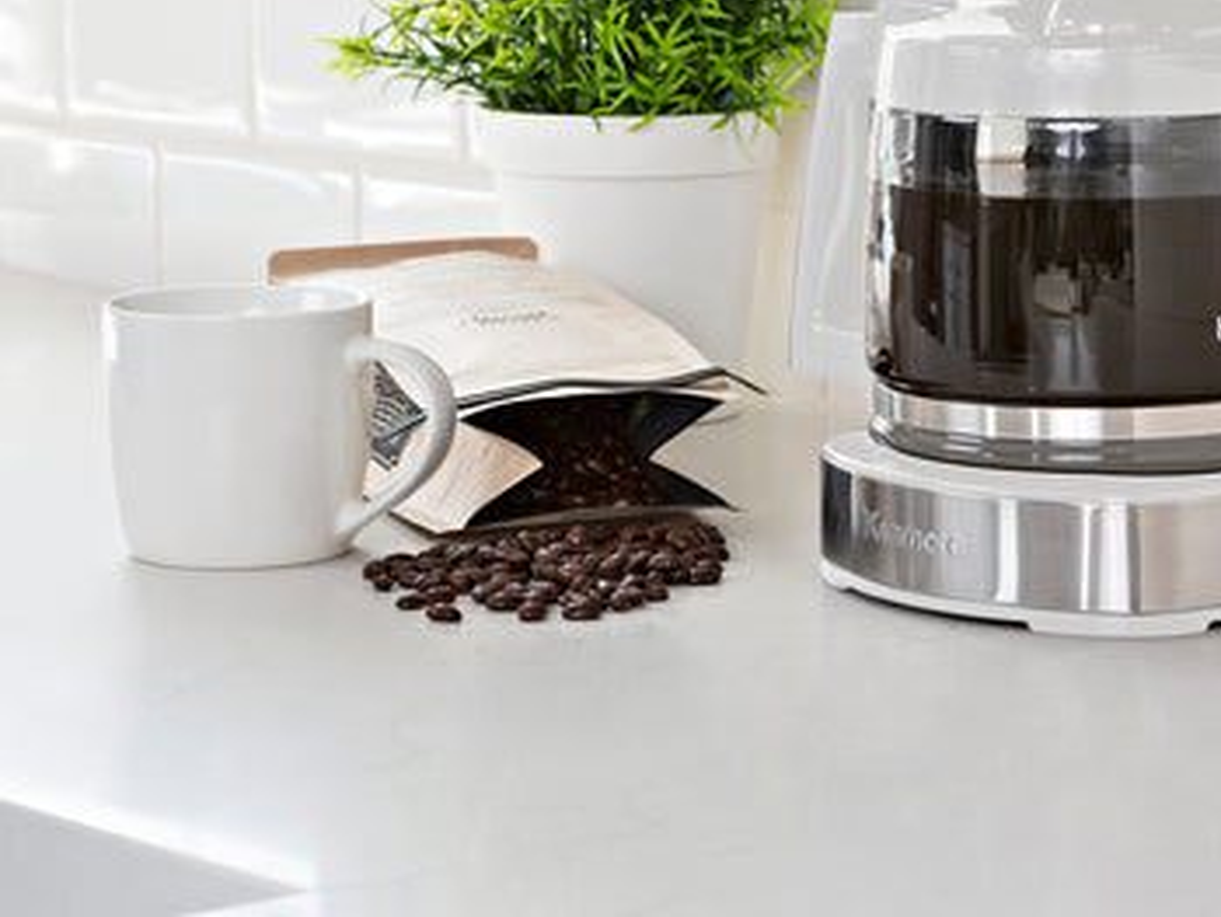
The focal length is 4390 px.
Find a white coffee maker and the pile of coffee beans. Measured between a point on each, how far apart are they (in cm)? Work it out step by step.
White coffee maker: pixel (1180, 67), depth ~ 142.5 cm
Pile of coffee beans: pixel (552, 570), depth ~ 146.4 cm
Gap across the image ~ 26.6 cm
Depth gap = 146.4 - 142.5 = 3.9 cm
Straight-line distance = sqrt(gap across the image**2 + depth gap**2) = sqrt(26.6**2 + 3.9**2) = 26.9 cm
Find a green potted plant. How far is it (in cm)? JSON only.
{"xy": [622, 26], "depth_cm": 168.4}
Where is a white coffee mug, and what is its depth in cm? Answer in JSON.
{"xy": [252, 423], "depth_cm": 146.6}
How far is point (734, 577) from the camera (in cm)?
148.5
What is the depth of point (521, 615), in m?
1.428
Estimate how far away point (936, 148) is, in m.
1.441
